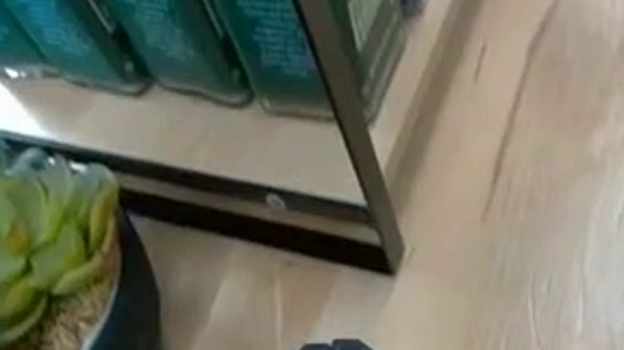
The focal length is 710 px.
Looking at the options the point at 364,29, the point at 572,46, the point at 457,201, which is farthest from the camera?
the point at 572,46

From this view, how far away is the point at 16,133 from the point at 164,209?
0.066 meters

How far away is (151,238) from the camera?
29.1cm

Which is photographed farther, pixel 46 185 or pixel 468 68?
pixel 468 68

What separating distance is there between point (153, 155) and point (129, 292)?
2.25 inches

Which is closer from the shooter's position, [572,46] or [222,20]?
[222,20]

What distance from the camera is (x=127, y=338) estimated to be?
214 millimetres

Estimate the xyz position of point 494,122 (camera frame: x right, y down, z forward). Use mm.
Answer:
(70, -19, 282)

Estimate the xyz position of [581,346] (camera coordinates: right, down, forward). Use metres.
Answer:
(0.085, 0.055, 0.225)

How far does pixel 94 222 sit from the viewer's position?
20.5 cm

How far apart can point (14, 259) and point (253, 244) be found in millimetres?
100

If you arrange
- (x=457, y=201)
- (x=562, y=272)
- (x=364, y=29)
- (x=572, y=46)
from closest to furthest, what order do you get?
(x=364, y=29), (x=562, y=272), (x=457, y=201), (x=572, y=46)

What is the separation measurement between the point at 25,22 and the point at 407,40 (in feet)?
0.448

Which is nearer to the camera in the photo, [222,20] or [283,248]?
[222,20]

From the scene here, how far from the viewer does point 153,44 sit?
0.236 m

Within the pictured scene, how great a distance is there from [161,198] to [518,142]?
0.455 feet

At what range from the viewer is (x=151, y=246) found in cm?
28.9

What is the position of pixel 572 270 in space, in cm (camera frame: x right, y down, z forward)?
(8.7, 3.2, 24.0)

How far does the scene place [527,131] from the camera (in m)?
0.276

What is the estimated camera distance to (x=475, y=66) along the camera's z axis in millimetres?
301

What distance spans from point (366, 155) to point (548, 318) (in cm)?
8.8

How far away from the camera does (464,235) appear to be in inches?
10.15

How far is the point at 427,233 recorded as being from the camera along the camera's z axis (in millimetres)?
262
